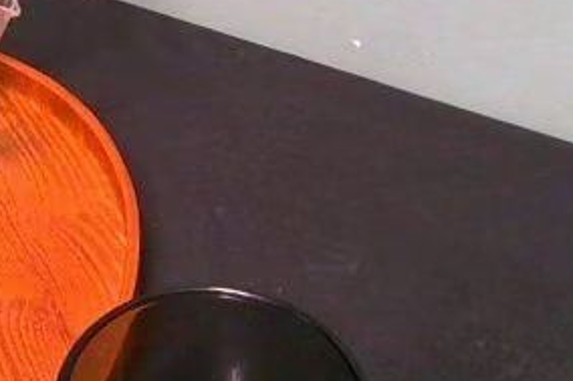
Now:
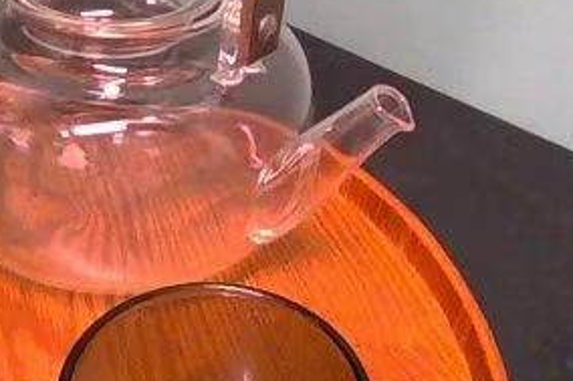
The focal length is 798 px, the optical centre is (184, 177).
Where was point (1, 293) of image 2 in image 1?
out of view
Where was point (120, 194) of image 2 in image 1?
out of view
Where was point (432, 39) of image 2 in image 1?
out of view
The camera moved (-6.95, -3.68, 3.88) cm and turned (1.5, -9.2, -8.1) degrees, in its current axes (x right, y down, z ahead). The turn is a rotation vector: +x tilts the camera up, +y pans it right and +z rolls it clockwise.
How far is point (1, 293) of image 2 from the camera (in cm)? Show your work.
Same point in image 1: out of view, so can't triangulate
Depth by eye ~ 27.7 cm
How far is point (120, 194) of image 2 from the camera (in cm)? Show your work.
Same point in image 1: out of view, so can't triangulate
Depth by eye ~ 25.3 cm
